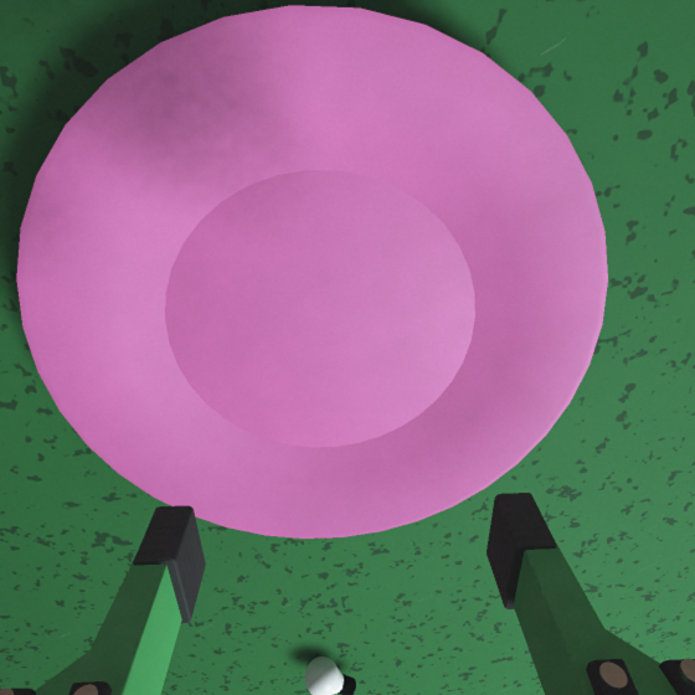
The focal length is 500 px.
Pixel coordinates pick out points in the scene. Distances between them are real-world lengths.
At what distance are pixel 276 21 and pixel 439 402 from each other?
0.632ft

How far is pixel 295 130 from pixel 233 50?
0.116 ft

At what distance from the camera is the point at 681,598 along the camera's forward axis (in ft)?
1.292

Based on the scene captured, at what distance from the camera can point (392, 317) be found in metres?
0.247

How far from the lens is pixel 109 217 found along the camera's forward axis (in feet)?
0.674

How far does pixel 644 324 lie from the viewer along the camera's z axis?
264 millimetres

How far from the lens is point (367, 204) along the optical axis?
0.718 feet

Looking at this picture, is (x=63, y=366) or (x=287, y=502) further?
(x=287, y=502)

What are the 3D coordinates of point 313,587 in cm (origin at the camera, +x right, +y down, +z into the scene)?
(-2.5, 17.3, 35.7)

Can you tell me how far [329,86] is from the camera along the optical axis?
186 millimetres

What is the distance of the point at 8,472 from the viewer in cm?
28.6

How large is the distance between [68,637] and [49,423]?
0.667 feet

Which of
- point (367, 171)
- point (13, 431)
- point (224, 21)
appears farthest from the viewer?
point (13, 431)

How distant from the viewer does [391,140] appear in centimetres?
20.2

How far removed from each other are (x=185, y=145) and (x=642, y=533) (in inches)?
14.84

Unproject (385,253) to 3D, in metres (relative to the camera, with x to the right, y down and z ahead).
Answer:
(0.018, -0.044, 0.231)

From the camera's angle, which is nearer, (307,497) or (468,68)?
(468,68)

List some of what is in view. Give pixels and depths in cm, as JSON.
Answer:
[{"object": "plate", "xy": [312, 272], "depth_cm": 23.3}, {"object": "bulb", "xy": [328, 678], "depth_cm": 38.1}]
